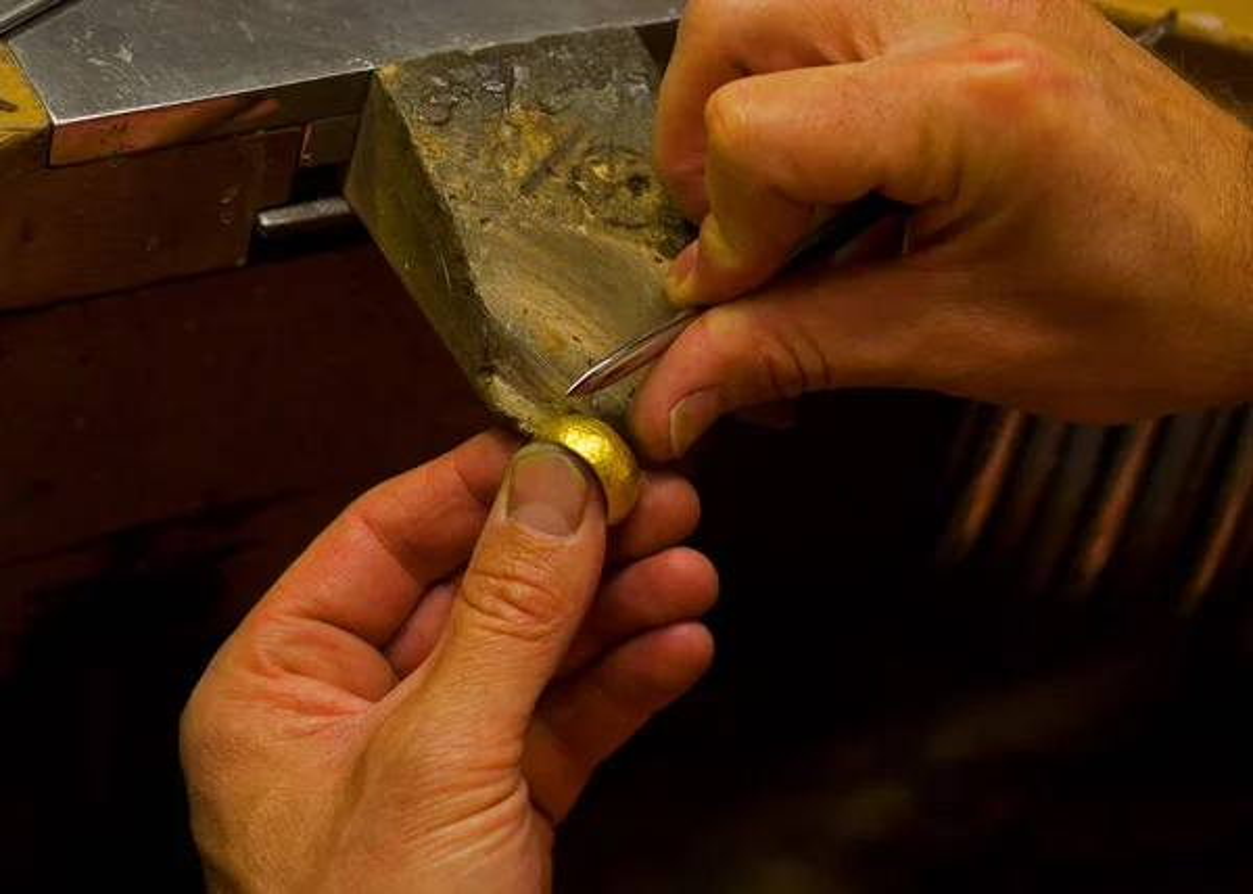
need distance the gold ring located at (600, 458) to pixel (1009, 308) 82 mm.
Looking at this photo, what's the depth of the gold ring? 466 mm.
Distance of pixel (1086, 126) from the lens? 448 mm.
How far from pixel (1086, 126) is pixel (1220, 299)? 51 mm.
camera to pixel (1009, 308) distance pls 468 mm.
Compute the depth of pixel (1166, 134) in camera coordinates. 467 mm.
